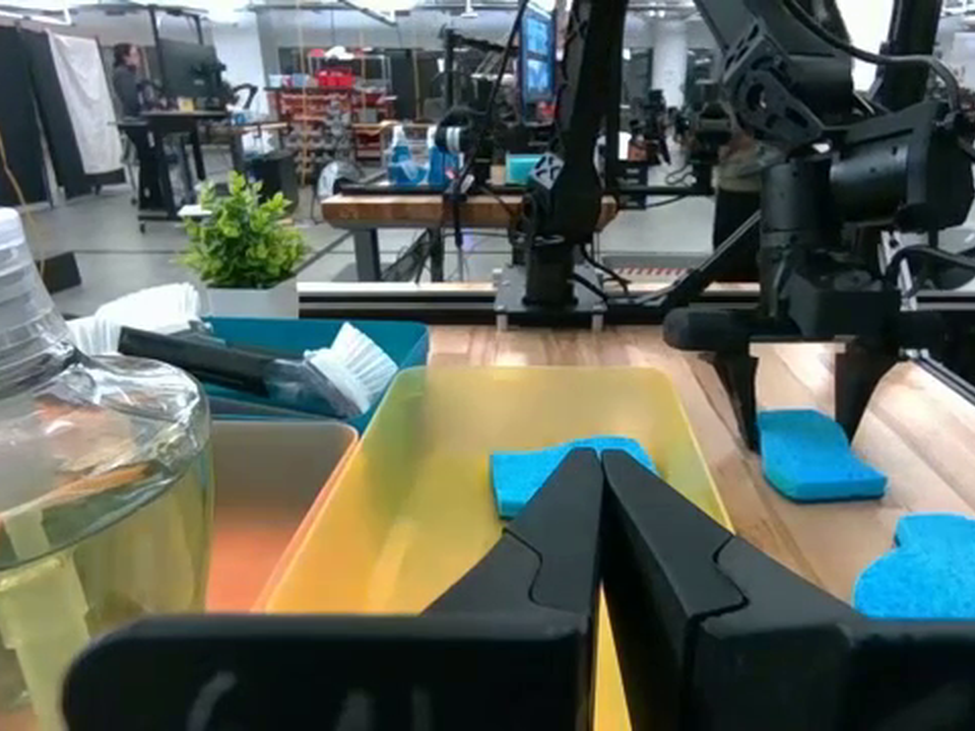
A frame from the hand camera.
Question: Left or right: which way must the jaws travel to line up with the blue sponge at (969, 569)?
Answer: right

Question: How far is it, along the gripper's heading, from the fingertips to the blue sponge at (969, 569) in cm?
Answer: 20.0 cm

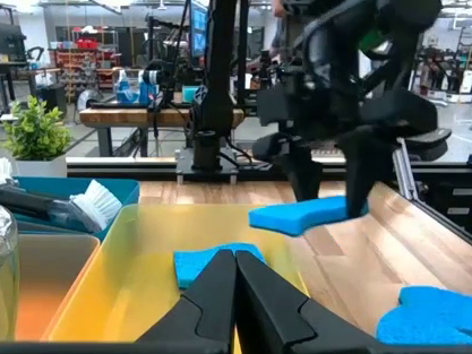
Question: Left or right: which way must the jaws travel to line up with the blue sponge at (286, 218)?
Answer: right

Question: How far is it, along the gripper's heading, from the fingertips to the blue sponge at (286, 218) in cm?
Answer: 21.3 cm

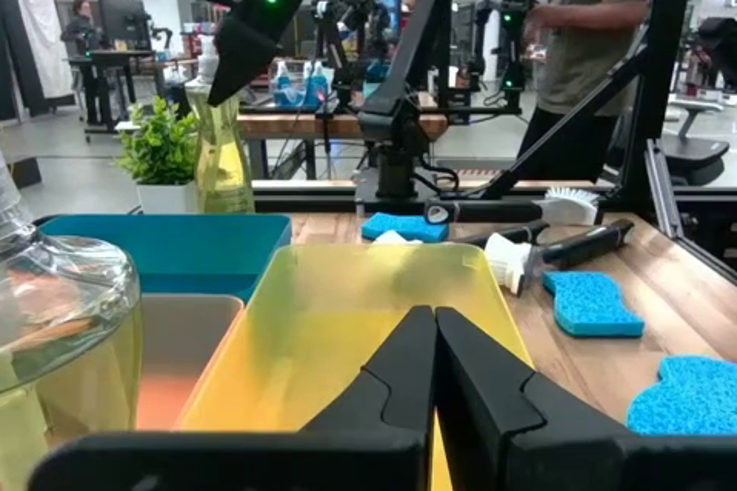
Question: Left or right: which way must the jaws travel to line up with the blue sponge at (717, 397)?
Answer: right

Question: How far is it, along the gripper's heading, from the fingertips to the blue sponge at (717, 397) in cm?
Answer: 19.9 cm

